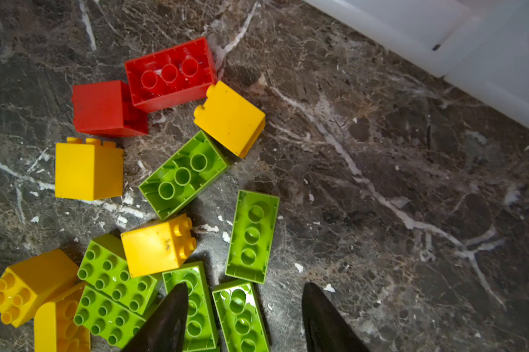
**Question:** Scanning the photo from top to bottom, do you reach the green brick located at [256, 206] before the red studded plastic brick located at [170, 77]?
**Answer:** No

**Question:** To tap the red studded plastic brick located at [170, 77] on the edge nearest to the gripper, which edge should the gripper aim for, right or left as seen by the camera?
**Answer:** Right

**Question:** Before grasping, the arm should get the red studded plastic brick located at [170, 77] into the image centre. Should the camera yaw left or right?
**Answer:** Left

